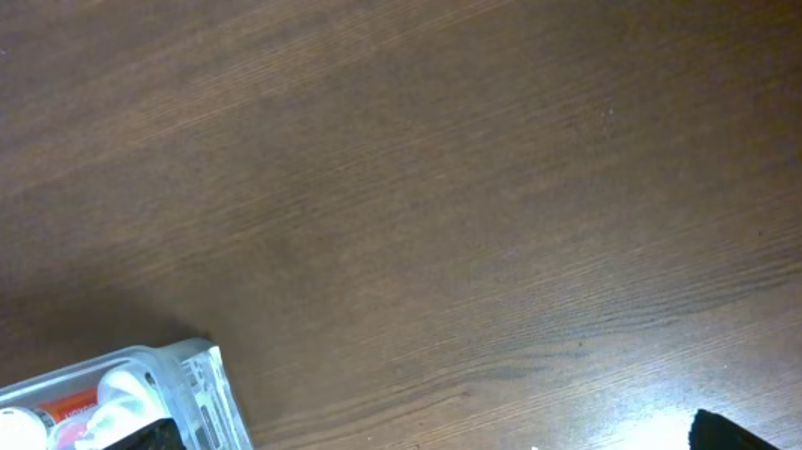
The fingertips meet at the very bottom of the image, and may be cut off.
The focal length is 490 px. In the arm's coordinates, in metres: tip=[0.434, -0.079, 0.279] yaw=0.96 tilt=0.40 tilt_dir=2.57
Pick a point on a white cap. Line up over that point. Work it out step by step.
White cap: at (12, 434)
Going straight down, the gripper lands at: (424, 301)
Error right in the image ≈ -0.212 m
Error up in the image ≈ -0.058 m
Image right, in the arm's axes = (cos(yaw), sin(yaw)) = (cos(0.96), sin(0.96)) = (0.574, 0.819)
Image up, in the arm's axes = (-sin(yaw), cos(yaw)) = (-0.819, 0.574)
Move = error right × image right + error up × image up = -0.212 × (0.574, 0.819) + (-0.058) × (-0.819, 0.574) = (-0.074, -0.207) m
Goal = tip + move = (0.434, -0.079) + (-0.074, -0.207) = (0.360, -0.286) m
Distance to move = √((-0.074)² + (-0.207)²) = 0.220 m
Lined up before moving (within 0.02 m)? 0.220 ≥ 0.02, so no
